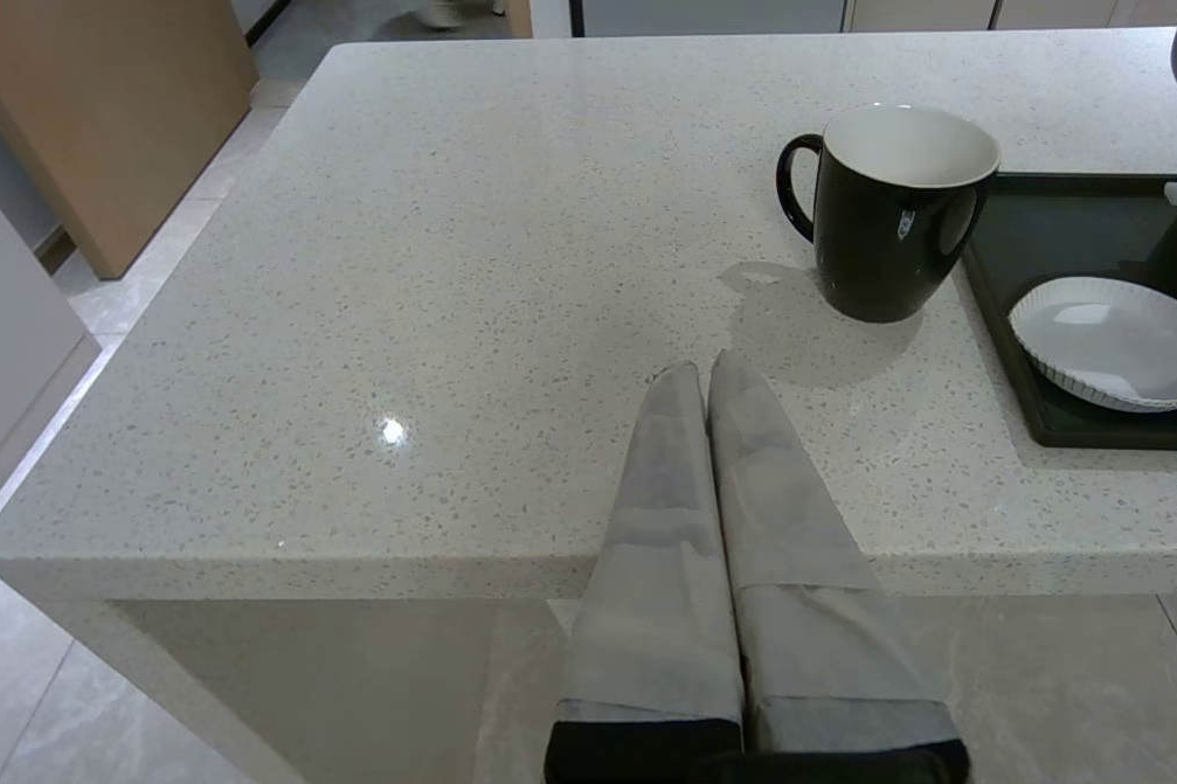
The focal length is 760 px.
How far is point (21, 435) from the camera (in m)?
1.523
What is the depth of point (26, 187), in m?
1.727
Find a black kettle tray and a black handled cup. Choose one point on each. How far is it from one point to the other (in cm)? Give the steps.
Black kettle tray: pixel (1094, 424), depth ~ 37.8 cm
Black handled cup: pixel (888, 209), depth ~ 37.9 cm
Difference across the image ~ 15.0 cm
Depth difference = 37.9 - 37.8 = 0.1 cm
Distance = sqrt(difference across the image**2 + depth difference**2) = sqrt(15.0**2 + 0.1**2) = 15.0 cm
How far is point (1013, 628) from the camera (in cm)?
114.6
